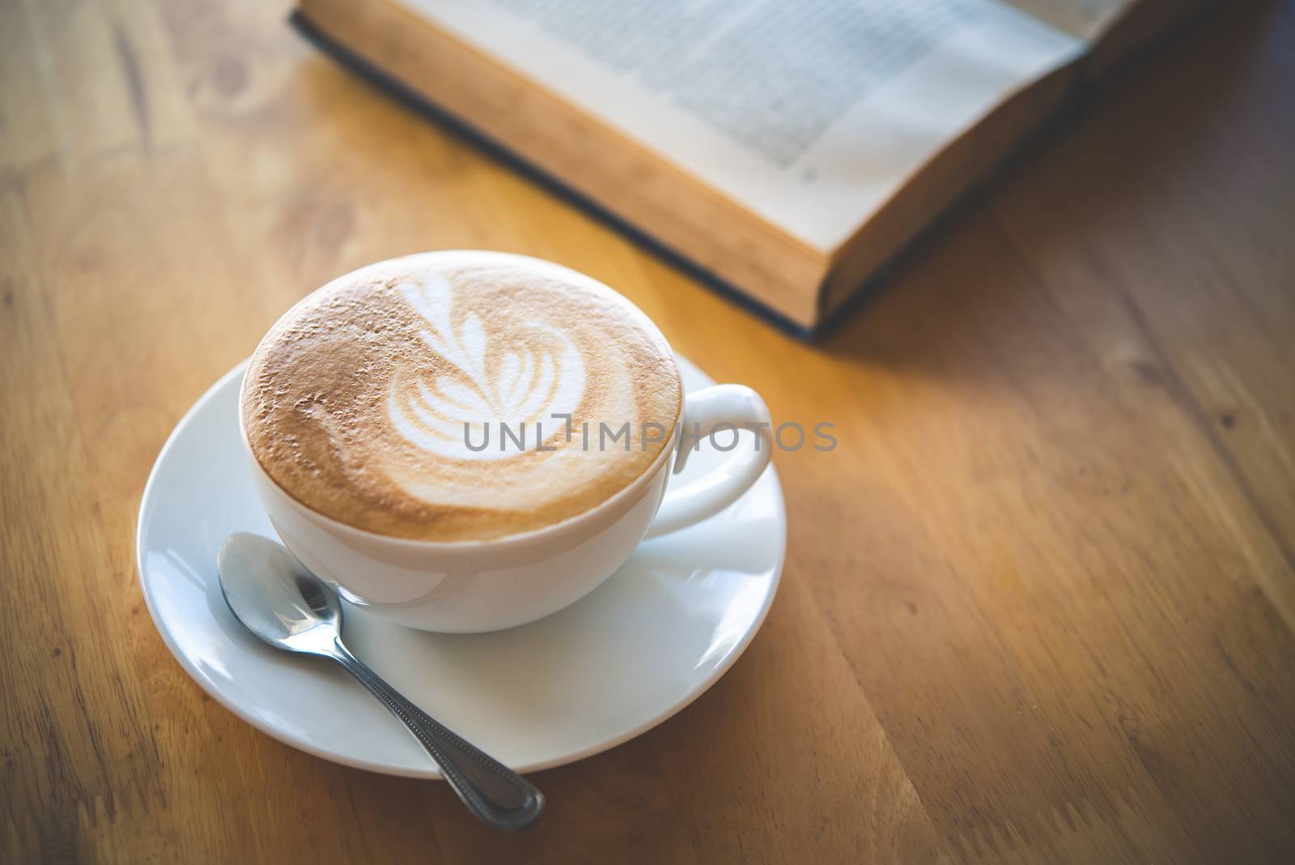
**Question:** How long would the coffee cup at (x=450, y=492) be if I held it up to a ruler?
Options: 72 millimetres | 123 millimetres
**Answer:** 123 millimetres

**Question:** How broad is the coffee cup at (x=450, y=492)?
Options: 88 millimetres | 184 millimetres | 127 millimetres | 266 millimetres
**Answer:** 88 millimetres

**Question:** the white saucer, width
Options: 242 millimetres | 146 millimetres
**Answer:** 146 millimetres

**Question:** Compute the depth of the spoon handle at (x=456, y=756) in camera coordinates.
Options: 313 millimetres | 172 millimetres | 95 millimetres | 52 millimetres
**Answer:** 313 millimetres

